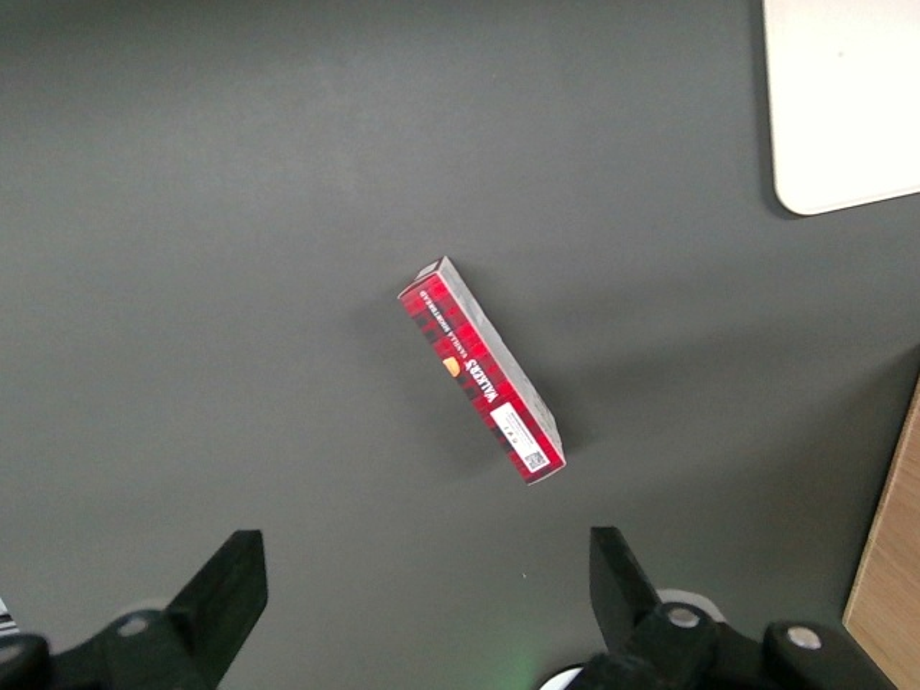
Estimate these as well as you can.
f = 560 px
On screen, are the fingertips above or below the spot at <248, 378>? below
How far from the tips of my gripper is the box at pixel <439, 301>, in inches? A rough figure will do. 13
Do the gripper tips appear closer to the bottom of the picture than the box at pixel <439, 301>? yes
